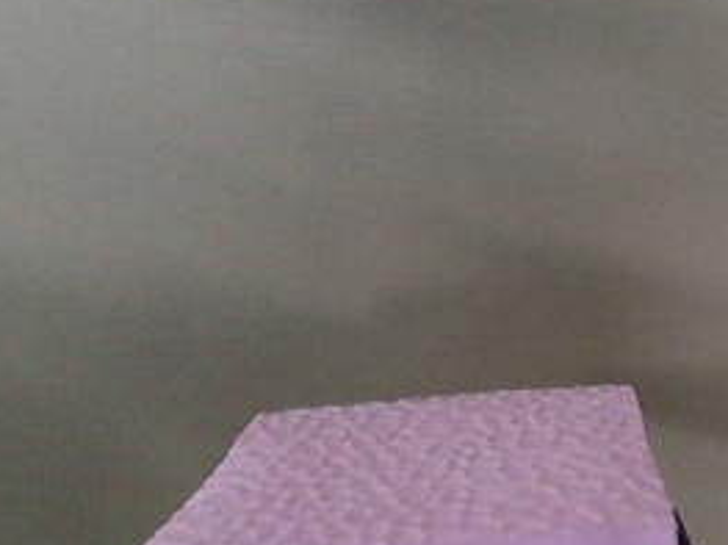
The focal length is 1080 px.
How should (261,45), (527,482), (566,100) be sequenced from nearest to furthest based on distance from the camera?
1. (527,482)
2. (566,100)
3. (261,45)

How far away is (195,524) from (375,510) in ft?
0.069

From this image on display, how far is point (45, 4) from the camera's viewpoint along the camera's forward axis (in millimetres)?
252

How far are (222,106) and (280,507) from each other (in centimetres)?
12.8

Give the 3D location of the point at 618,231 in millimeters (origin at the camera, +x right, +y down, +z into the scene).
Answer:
(51, -8, 212)

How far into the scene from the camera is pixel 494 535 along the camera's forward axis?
11.5 cm

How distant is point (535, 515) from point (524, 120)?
11.1 centimetres

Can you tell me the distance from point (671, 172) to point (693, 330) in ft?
0.107

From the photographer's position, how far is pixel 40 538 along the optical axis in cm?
29.8

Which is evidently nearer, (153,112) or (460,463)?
(460,463)

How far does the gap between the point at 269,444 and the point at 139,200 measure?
115 mm

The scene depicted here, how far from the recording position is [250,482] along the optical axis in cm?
14.0

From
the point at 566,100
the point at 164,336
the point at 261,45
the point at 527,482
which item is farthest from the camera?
the point at 164,336

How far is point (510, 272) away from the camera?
22.4 centimetres

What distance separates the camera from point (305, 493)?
0.134m

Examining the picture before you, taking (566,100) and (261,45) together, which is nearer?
(566,100)

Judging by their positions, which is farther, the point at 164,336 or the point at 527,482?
the point at 164,336

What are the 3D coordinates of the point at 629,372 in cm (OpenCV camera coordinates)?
(5.5, 2.1, 21.9)

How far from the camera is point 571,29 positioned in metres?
0.204

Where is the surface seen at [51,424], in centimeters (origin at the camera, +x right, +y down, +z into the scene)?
(-7.7, 3.7, 28.6)

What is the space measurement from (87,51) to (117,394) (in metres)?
0.083

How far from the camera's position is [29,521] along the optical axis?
0.976 feet

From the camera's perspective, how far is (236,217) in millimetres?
247
